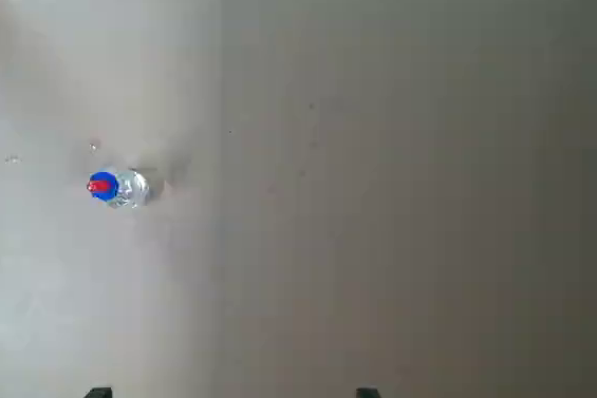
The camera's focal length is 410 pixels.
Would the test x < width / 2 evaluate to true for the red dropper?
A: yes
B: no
A: yes
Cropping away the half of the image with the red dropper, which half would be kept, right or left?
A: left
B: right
B: right
